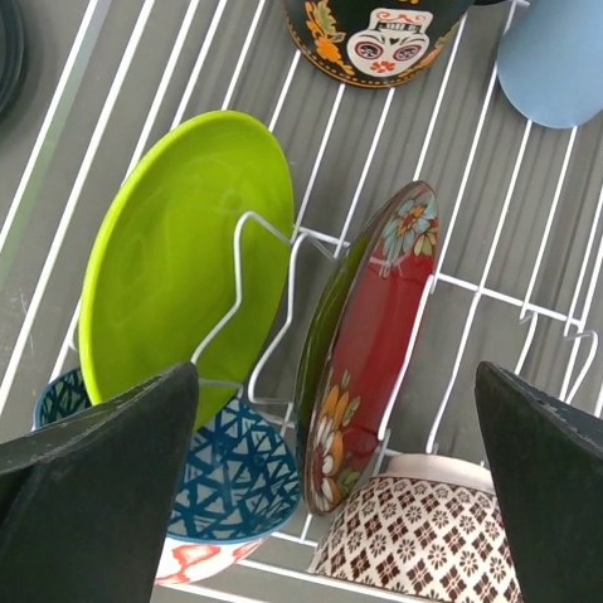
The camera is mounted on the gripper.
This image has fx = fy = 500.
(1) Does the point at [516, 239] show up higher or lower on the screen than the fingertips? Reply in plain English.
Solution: The point at [516, 239] is higher in the image.
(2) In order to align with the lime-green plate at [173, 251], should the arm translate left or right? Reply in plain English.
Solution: With respect to the fingers, the lime-green plate at [173, 251] is located on the left.
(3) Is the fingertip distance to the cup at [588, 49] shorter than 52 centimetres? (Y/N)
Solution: Y
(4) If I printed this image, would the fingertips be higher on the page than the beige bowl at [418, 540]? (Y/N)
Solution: Y.
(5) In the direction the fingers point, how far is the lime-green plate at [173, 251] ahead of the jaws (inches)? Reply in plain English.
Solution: Looking down the gripper's axis, the fingertips are behind the lime-green plate at [173, 251] by 2.5 inches.
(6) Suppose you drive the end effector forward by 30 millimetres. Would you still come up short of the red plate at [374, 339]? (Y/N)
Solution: Y
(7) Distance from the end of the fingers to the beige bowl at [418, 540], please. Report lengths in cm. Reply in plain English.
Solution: From the end effector fingertips to the beige bowl at [418, 540] it is 9.8 centimetres.
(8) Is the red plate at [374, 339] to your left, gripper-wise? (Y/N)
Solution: N
